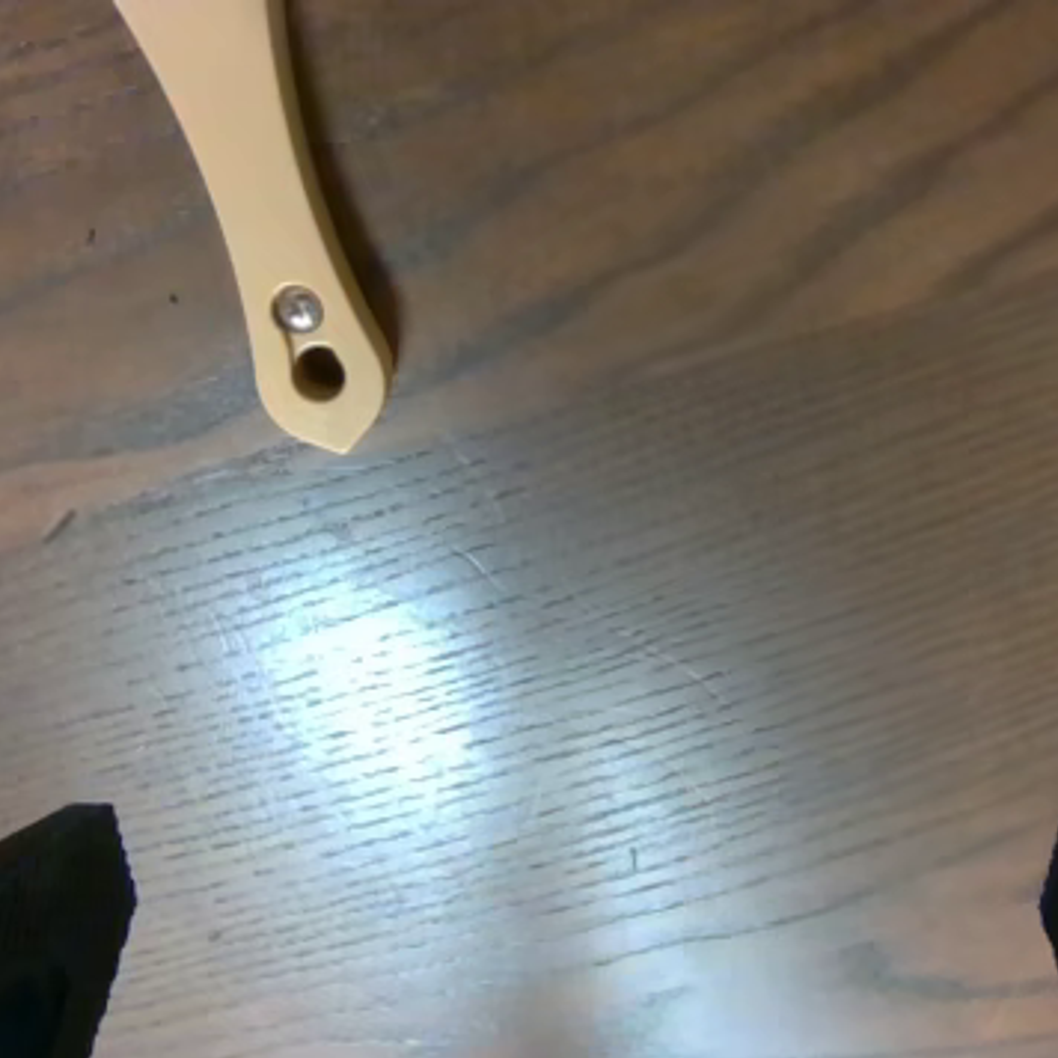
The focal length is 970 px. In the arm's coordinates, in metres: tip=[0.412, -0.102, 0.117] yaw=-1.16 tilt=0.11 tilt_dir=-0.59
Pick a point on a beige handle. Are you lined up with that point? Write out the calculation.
Beige handle: pixel (215, 43)
Where the gripper would land: (530, 480)
Offset right in the picture ~ -0.052 m
Offset up in the picture ~ 0.085 m
Picture right, in the arm's axes = (cos(yaw), sin(yaw)) = (cos(-1.16), sin(-1.16)) = (0.399, -0.917)
Picture up, in the arm's axes = (-sin(yaw), cos(yaw)) = (0.917, 0.399)
Move = offset right * picture right + offset up * picture up = -0.052 * (0.399, -0.917) + 0.085 * (0.917, 0.399) = (0.057, 0.082) m
Target = tip + move = (0.412, -0.102) + (0.057, 0.082) = (0.469, -0.020) m
Distance to move = sqrt(0.057**2 + 0.082**2) = 0.100 m
Lined up (within 0.02 m)? 0.100 >= 0.02, so no
